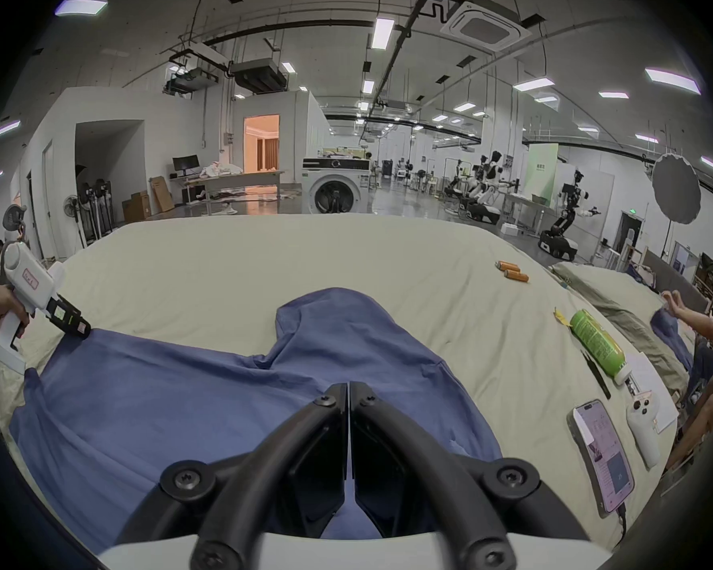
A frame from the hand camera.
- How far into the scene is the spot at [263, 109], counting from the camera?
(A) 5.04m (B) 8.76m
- A
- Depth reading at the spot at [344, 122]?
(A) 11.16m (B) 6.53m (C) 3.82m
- B
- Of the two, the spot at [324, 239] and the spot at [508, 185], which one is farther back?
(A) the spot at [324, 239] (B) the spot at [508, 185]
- B
